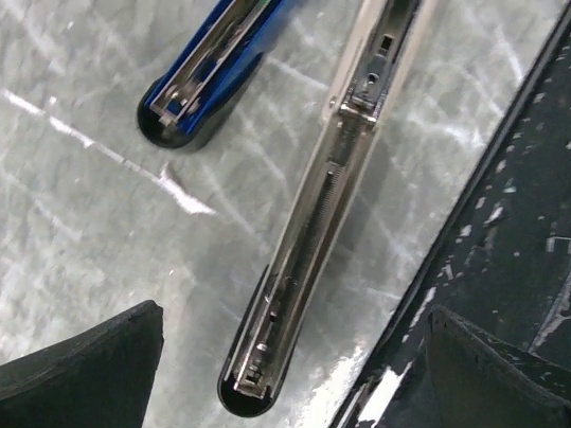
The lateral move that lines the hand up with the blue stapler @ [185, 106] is 1.9 in to the left.
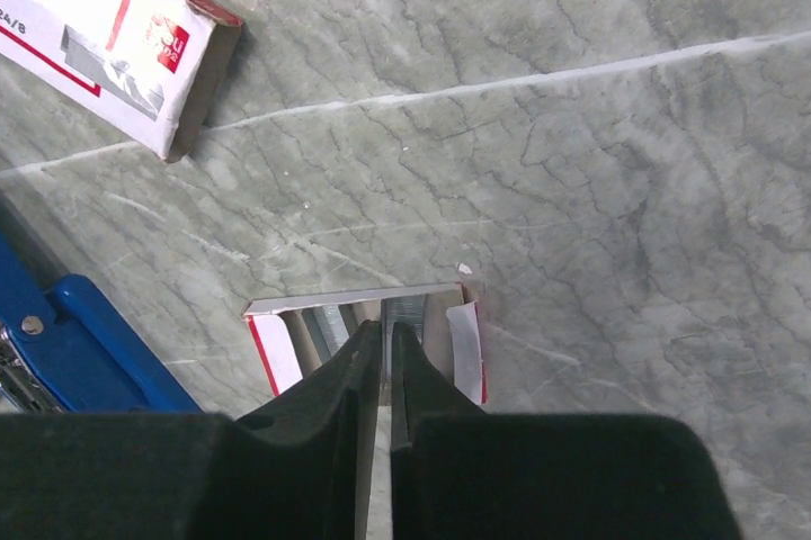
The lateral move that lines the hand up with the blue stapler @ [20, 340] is 4.2 in to the left.
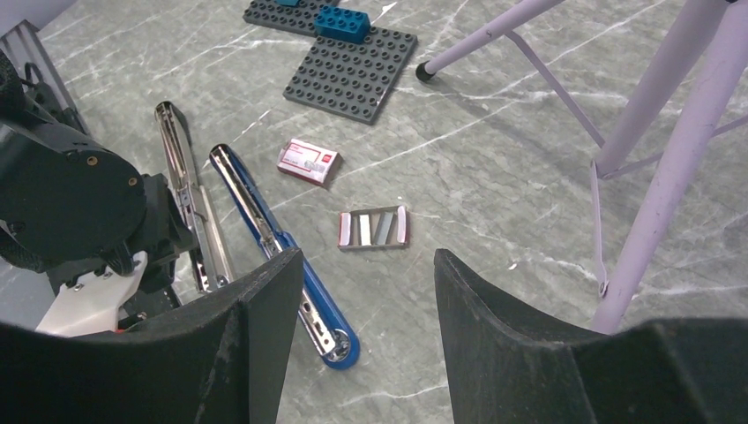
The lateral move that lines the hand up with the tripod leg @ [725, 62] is 5.4 in to the right.
